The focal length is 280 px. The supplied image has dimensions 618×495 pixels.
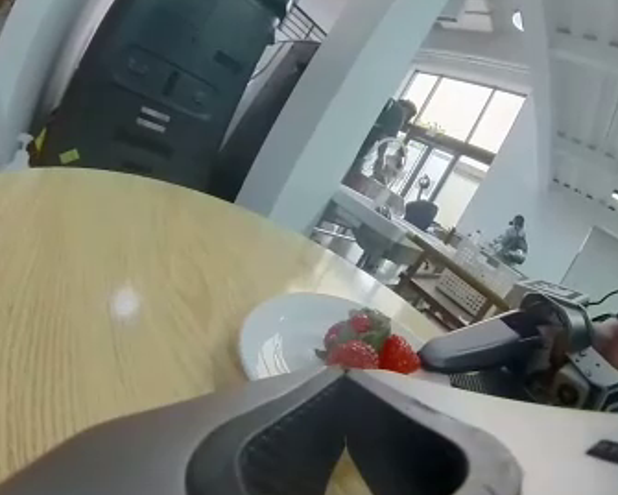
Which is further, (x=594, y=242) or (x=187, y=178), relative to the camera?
(x=594, y=242)

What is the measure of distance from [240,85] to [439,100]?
17.556 feet

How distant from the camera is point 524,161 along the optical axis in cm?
385.2

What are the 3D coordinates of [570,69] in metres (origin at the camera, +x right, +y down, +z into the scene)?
(2.109, -1.445, 1.408)

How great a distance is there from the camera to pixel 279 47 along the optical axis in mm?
1088

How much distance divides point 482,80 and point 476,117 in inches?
29.21

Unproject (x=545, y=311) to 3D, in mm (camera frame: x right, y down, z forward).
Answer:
(190, 56, 178)

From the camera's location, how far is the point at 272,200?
2.620 feet

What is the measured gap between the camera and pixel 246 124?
3.759ft

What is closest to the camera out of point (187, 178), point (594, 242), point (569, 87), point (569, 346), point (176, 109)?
point (569, 346)

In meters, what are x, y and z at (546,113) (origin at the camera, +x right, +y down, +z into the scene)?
(2.270, -1.276, 1.921)

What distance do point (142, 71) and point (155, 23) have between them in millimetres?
137

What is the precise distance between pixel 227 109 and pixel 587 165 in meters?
3.869

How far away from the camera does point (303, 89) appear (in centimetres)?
77.5

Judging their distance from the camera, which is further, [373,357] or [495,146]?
[495,146]

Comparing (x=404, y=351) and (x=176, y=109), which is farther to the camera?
(x=176, y=109)

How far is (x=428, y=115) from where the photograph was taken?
15.918ft

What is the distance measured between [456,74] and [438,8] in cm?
519.2

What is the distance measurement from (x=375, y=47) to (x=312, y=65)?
0.693ft

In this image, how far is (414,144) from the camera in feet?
16.718

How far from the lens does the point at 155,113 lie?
73.5cm

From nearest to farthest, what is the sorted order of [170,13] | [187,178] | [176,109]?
[170,13] < [176,109] < [187,178]

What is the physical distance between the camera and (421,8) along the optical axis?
62.5cm
